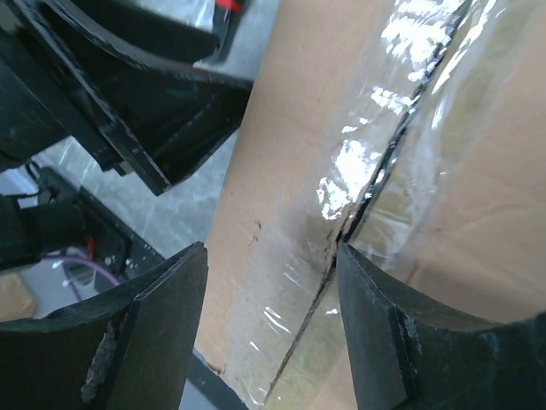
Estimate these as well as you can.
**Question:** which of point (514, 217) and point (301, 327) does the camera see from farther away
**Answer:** Point (301, 327)

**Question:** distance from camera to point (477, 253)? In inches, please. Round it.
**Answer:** 5 inches

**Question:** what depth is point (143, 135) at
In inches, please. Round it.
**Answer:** 7 inches

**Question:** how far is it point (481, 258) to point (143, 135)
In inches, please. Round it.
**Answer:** 6 inches

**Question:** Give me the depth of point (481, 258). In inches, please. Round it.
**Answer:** 5 inches

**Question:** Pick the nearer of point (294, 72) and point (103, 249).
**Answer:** Point (294, 72)

